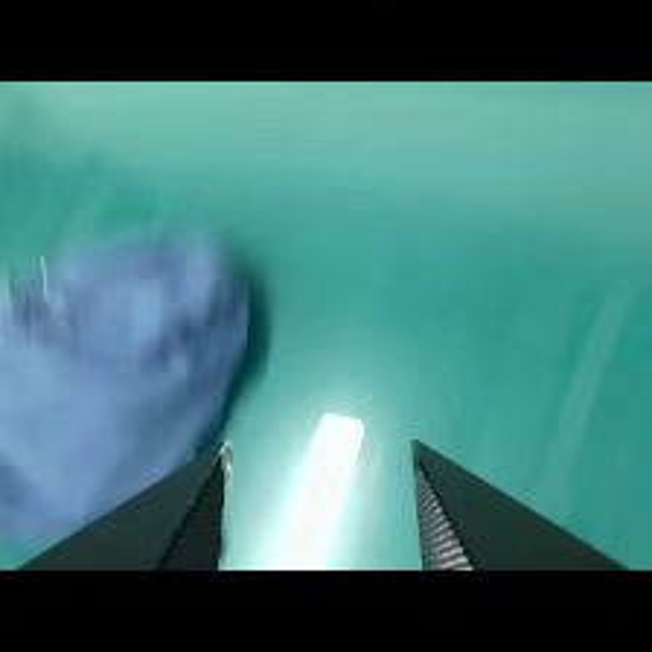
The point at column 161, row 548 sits 117 millimetres from the camera.
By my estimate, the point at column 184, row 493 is 135 millimetres from the camera.
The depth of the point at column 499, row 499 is 129 millimetres.
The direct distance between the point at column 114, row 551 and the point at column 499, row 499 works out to 72 millimetres.
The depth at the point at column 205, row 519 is 144 millimetres.
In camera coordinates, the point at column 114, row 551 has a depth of 110 millimetres.
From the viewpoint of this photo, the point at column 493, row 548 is 111 millimetres away.
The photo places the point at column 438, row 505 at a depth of 139 millimetres.
